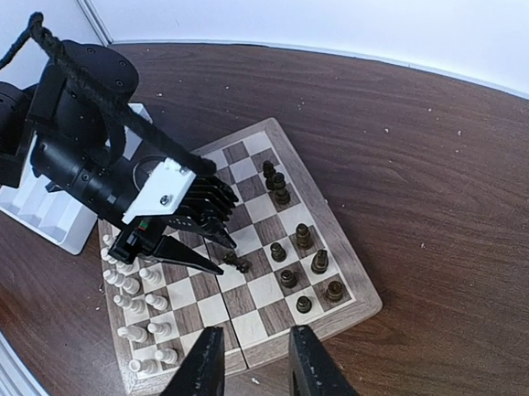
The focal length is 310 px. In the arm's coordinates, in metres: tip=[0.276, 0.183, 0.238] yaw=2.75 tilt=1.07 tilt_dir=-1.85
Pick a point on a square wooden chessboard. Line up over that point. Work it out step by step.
Square wooden chessboard: pixel (250, 305)
Going straight down, the gripper lands at: (305, 361)
Gap right in the picture: about -0.050 m
Gap up in the picture: about 0.061 m
Picture right, in the arm's axes = (cos(yaw), sin(yaw)) = (cos(2.75), sin(2.75)) = (-0.924, 0.382)
Picture up, in the arm's axes = (-sin(yaw), cos(yaw)) = (-0.382, -0.924)
Move = gap right * picture right + gap up * picture up = -0.050 * (-0.924, 0.382) + 0.061 * (-0.382, -0.924) = (0.023, -0.075) m
Goal = tip + move = (0.276, 0.183) + (0.023, -0.075) = (0.299, 0.108) m
Length of the move = sqrt(0.023^2 + (-0.075)^2) = 0.078 m
Already lined up (within 0.02 m)? 0.078 >= 0.02, so no
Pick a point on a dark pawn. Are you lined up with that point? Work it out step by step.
Dark pawn: pixel (318, 265)
Going straight down, the gripper lands at: (305, 361)
Gap right in the picture: about 0.023 m
Gap up in the picture: about 0.086 m
Picture right, in the arm's axes = (cos(yaw), sin(yaw)) = (cos(2.75), sin(2.75)) = (-0.924, 0.382)
Picture up, in the arm's axes = (-sin(yaw), cos(yaw)) = (-0.382, -0.924)
Move = gap right * picture right + gap up * picture up = 0.023 * (-0.924, 0.382) + 0.086 * (-0.382, -0.924) = (-0.054, -0.071) m
Goal = tip + move = (0.276, 0.183) + (-0.054, -0.071) = (0.222, 0.112) m
Length of the move = sqrt((-0.054)^2 + (-0.071)^2) = 0.089 m
Lined up (within 0.02 m)? 0.089 >= 0.02, so no
